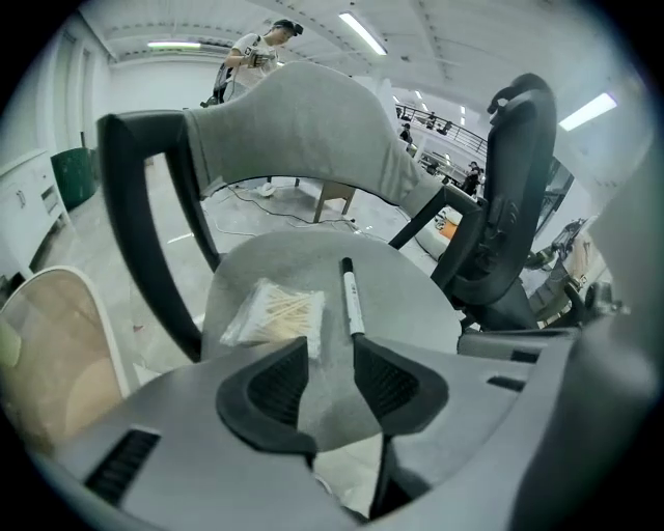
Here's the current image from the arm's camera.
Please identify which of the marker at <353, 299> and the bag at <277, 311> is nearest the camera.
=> The bag
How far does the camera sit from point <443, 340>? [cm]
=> Around 21.0 cm
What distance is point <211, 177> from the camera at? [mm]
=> Around 171 mm
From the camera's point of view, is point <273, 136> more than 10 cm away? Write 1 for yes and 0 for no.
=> 1
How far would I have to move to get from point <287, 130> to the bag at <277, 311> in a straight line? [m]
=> Around 0.334 m
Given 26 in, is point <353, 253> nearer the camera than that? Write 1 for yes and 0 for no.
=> 1
